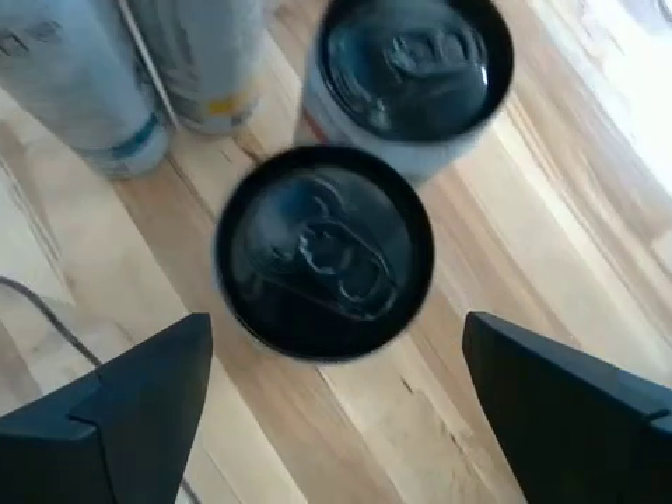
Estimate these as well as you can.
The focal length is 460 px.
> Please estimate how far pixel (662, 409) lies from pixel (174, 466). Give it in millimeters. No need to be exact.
Around 77 millimeters.
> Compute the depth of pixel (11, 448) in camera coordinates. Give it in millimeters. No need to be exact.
Estimated at 41 millimeters.
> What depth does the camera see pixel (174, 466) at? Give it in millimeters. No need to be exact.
It's roughly 80 millimeters from the lens.
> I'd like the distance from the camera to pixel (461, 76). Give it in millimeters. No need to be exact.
The camera is 127 millimeters from pixel (461, 76).
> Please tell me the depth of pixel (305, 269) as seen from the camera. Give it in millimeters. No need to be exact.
Roughly 124 millimeters from the viewpoint.
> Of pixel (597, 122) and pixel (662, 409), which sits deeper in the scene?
My answer is pixel (597, 122).
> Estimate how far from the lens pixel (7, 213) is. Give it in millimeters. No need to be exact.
It's roughly 244 millimeters from the lens.
